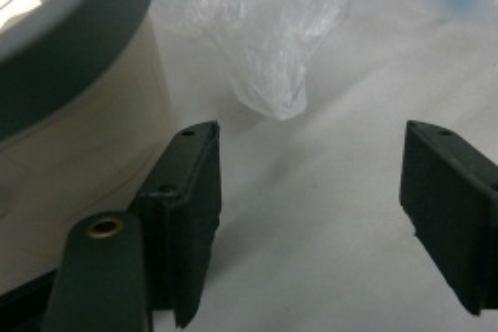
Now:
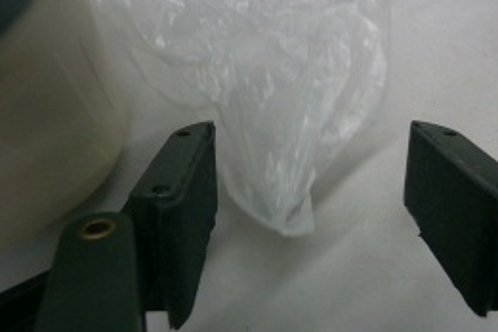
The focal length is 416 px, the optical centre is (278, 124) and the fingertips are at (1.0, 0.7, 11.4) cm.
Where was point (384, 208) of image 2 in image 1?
[380, 210]
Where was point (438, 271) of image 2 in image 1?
[432, 271]
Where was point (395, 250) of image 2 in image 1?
[391, 252]
